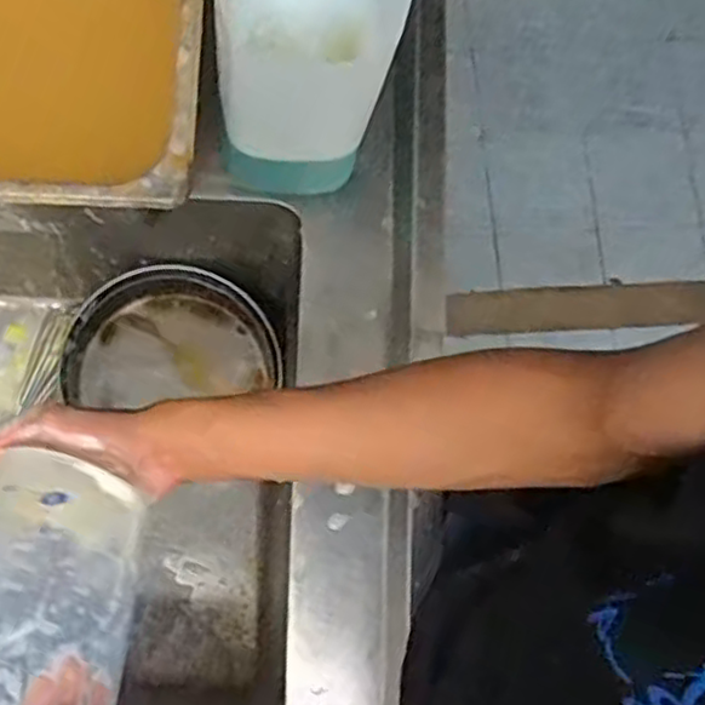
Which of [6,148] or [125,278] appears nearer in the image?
[6,148]

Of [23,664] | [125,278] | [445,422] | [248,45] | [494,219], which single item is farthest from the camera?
[494,219]

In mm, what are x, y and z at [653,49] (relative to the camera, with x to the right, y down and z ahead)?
(563, -580, 1766)

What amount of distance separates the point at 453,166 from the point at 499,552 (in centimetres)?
116.6

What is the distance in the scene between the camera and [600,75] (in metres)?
1.708

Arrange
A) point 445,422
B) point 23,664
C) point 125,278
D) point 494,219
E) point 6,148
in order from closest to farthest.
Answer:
1. point 23,664
2. point 445,422
3. point 6,148
4. point 125,278
5. point 494,219

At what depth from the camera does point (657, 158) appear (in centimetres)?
166.9

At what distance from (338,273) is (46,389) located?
42.1 centimetres

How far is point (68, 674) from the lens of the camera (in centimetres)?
39.0

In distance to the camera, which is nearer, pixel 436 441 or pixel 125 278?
pixel 436 441

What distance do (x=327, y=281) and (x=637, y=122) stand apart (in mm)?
1192

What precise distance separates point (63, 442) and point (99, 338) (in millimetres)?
449

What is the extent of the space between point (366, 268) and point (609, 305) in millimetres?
995

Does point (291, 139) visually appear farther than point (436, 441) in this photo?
Yes

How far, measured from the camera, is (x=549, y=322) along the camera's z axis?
5.143 feet

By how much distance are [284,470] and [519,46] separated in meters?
1.429

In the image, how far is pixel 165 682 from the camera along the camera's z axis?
0.851 metres

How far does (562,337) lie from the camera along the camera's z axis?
5.172ft

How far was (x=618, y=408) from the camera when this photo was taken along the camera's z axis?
0.399 metres

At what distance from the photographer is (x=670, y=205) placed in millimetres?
1642

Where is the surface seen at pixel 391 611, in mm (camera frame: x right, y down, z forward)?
(29, 204, 638)

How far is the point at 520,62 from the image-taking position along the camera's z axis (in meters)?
1.691

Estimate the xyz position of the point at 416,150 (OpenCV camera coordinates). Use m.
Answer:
(0.048, -0.167, 0.720)
